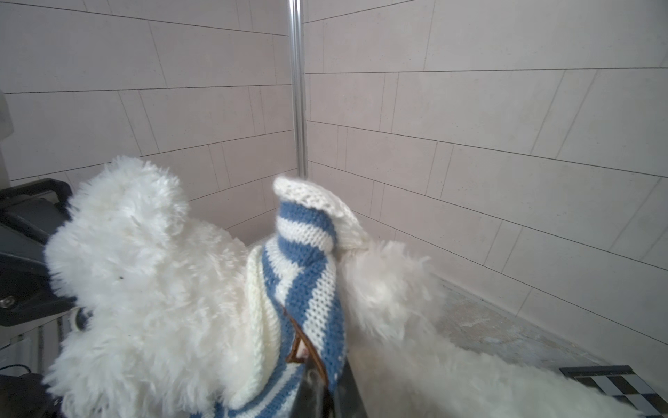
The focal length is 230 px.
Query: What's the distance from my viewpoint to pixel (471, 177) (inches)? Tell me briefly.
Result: The estimated depth of pixel (471, 177) from the camera is 20.8 in.
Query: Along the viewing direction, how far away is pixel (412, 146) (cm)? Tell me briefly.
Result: The range from the camera to pixel (412, 146) is 59.7 cm.
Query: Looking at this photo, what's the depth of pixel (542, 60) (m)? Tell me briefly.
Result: From where the picture was taken, pixel (542, 60) is about 0.396 m away.
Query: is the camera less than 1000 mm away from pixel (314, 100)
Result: Yes.
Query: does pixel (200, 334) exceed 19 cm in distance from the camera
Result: No.
